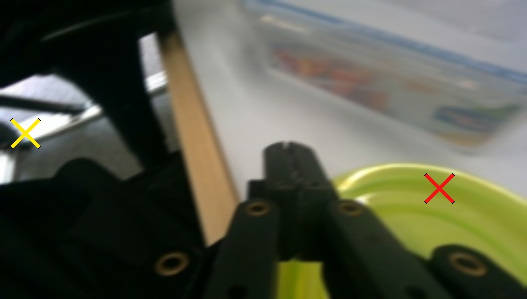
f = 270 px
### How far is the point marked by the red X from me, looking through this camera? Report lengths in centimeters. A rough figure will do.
about 14 centimeters

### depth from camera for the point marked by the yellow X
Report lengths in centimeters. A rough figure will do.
about 134 centimeters

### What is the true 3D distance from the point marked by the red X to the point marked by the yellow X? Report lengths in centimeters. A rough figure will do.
about 176 centimeters

